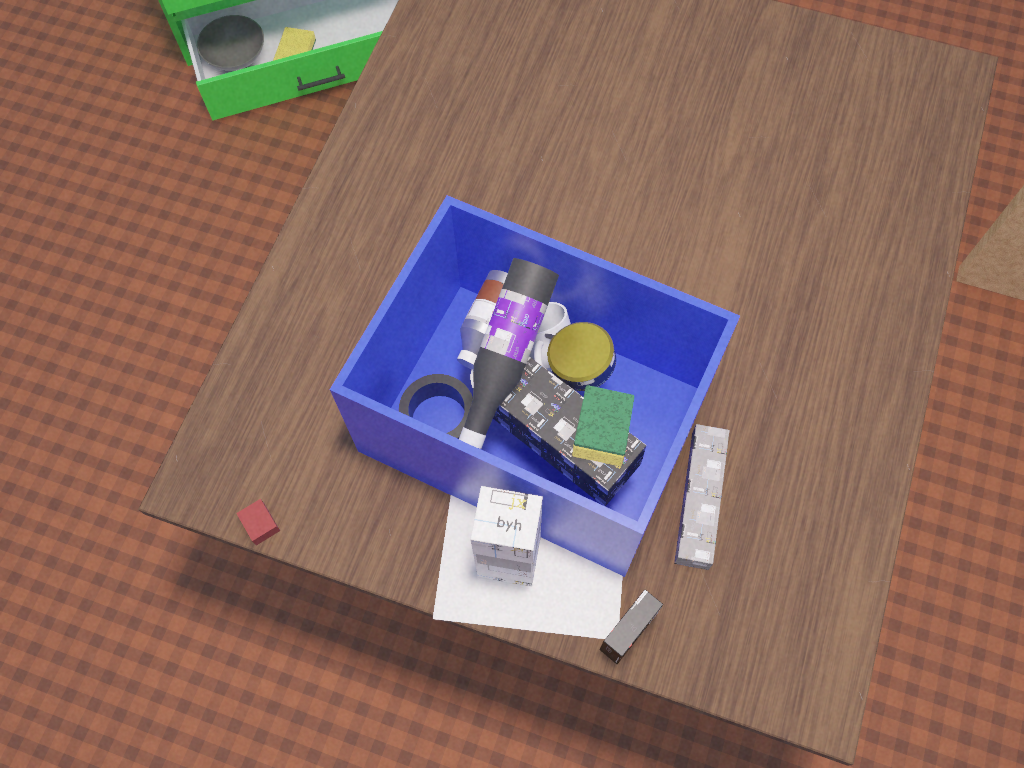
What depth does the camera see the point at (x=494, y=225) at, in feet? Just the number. 4.2
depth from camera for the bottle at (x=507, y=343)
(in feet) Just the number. 3.9
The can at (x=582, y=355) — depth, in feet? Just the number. 4.1
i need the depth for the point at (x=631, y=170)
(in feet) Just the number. 5.1
